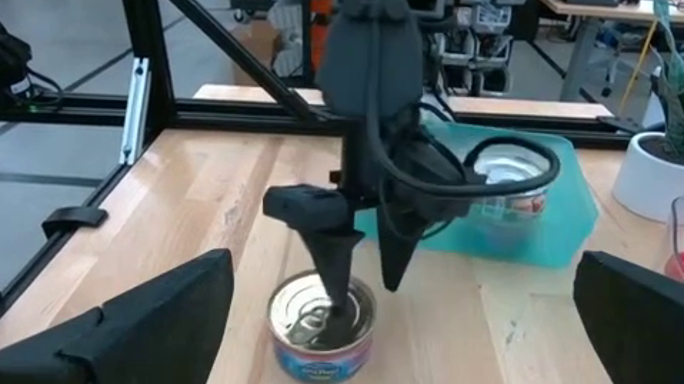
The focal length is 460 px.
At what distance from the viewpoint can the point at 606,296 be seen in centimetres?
9.1

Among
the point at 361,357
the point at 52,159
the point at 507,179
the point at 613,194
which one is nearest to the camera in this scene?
the point at 361,357

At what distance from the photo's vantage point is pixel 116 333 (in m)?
0.066

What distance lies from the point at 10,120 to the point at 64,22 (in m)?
3.636

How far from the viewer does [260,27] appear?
111.24 inches

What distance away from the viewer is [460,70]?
220.2cm

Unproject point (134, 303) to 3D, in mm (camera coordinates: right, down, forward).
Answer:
(-34, 18, 76)

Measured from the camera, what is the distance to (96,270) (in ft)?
1.460

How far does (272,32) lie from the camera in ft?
9.067

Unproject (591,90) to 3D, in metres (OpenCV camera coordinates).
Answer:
(1.695, -0.688, 3.053)

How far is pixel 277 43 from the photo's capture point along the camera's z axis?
9.110 feet

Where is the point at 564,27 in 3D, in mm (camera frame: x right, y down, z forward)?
(1842, -1358, 3725)

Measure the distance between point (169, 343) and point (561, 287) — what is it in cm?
43.5

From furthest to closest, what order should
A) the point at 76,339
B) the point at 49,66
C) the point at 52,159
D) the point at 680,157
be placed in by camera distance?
the point at 49,66 → the point at 52,159 → the point at 680,157 → the point at 76,339

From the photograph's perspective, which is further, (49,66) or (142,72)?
(49,66)

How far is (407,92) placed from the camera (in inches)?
9.96

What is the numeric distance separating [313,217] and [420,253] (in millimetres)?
213

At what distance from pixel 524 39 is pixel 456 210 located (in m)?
3.653

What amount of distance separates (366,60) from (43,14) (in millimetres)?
4569

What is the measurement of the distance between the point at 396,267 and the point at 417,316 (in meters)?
0.054

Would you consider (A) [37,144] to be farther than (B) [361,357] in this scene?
Yes

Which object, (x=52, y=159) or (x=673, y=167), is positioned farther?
(x=52, y=159)

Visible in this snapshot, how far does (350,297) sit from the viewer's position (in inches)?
14.58
